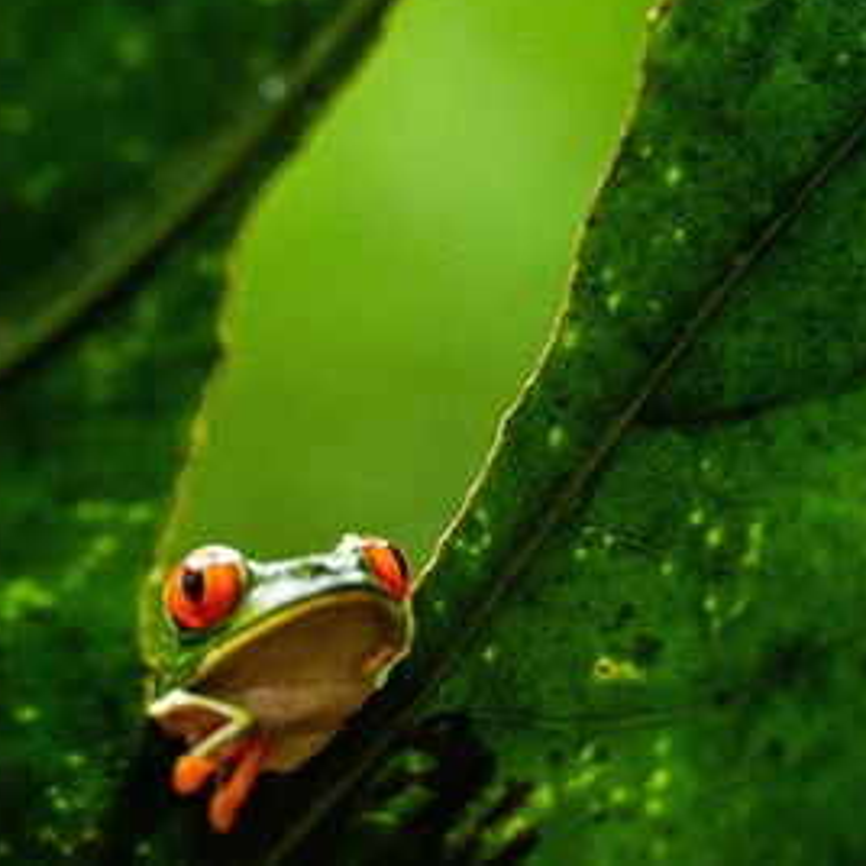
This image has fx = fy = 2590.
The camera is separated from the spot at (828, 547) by 0.168 m.
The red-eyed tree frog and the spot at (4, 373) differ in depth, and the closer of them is the spot at (4, 373).
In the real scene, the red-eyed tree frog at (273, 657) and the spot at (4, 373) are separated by 0.051 m, point to point.
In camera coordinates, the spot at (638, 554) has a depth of 0.171 m.
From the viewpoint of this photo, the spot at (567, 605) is 0.172 m away.
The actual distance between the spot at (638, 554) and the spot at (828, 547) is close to 0.012 m.
